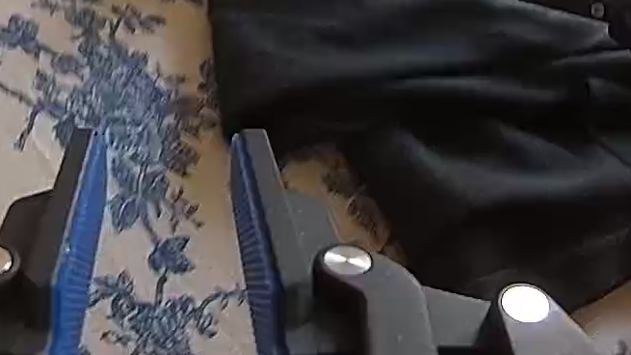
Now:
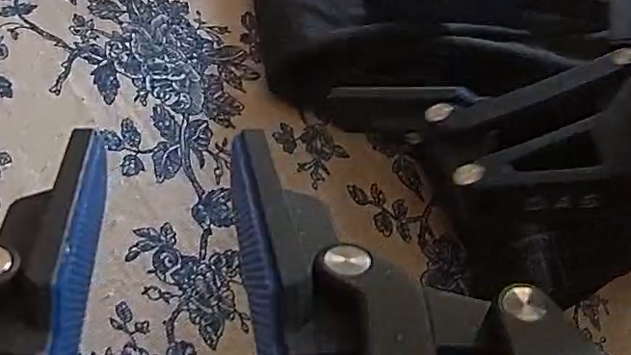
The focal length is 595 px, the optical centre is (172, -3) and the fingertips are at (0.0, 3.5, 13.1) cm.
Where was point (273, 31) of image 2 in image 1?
[231, 76]
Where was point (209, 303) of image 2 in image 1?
[165, 345]
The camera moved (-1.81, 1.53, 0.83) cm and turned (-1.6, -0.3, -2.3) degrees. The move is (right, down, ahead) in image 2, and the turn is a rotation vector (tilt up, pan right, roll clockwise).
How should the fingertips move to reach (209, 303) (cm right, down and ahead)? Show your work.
Match in image 1: (165, 345)
Lens distortion: too large to triangulate
Depth by eye ≈ 17.0 cm
Right of the camera ≈ 1.2 cm
Down from the camera ≈ 9.7 cm
From the fingertips = (right, down, depth) - fingertips = (1.2, 9.7, 17.0) - (0.0, 3.5, 13.1) = (1.2, 6.2, 3.9) cm
Is that point where the fingertips would close? no
